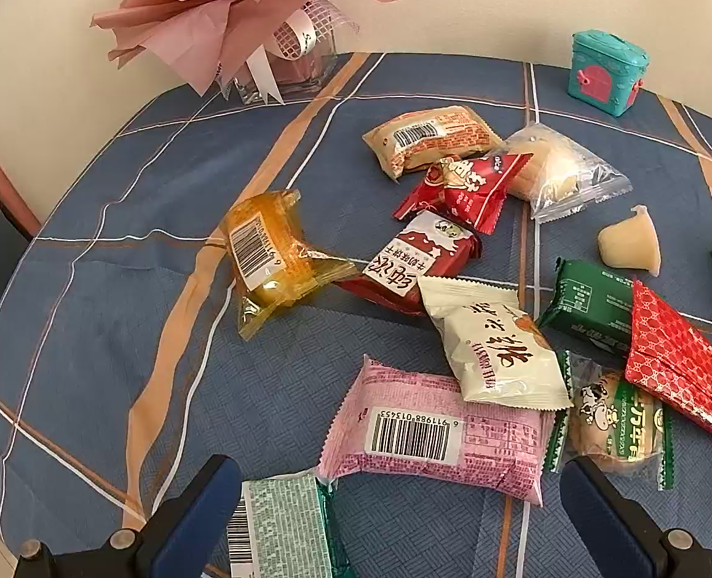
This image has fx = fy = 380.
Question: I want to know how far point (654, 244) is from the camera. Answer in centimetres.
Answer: 17.8

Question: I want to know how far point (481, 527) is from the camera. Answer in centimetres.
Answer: 14.3

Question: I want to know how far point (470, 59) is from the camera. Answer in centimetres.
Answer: 41.9

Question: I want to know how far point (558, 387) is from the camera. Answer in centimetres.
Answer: 15.3

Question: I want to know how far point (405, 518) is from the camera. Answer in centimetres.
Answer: 15.3

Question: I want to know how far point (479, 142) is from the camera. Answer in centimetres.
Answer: 27.4

